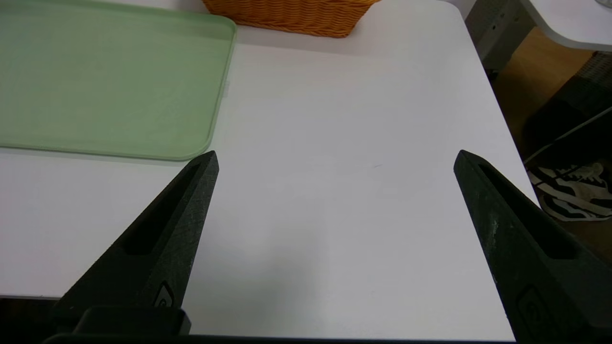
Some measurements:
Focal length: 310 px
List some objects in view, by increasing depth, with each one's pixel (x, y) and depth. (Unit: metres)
- green tray: [79, 76]; 0.390 m
- black and white sneaker: [584, 188]; 0.980 m
- black and white sneaker: [562, 210]; 1.100 m

